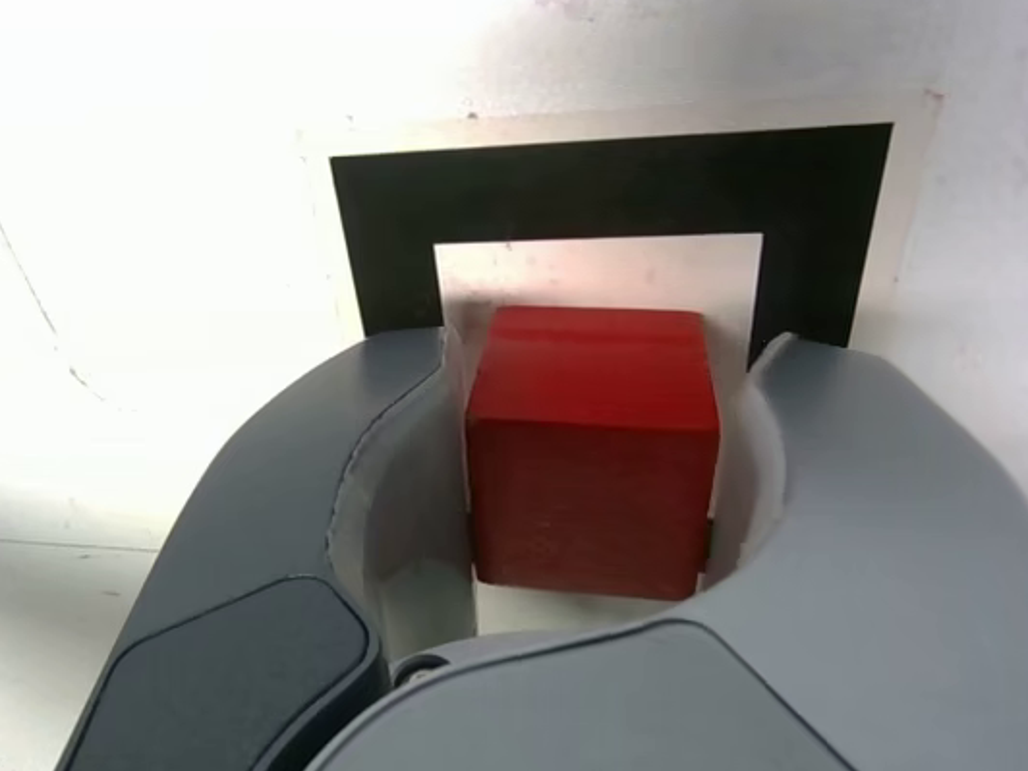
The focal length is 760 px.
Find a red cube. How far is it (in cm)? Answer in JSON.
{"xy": [592, 422], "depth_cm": 11.7}
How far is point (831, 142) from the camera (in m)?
0.125
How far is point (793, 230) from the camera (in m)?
0.135
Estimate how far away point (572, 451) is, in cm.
12.0
